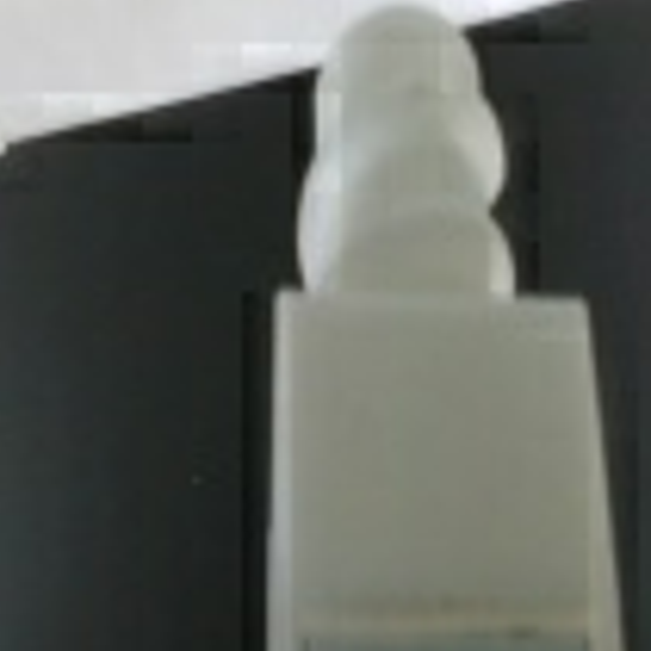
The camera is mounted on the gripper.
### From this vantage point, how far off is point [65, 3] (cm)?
17.2cm

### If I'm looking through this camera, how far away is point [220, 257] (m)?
0.253m

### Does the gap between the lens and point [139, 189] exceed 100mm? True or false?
true

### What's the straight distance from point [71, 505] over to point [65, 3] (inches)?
5.8in

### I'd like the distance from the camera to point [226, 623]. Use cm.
34.2cm

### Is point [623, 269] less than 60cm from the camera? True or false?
true

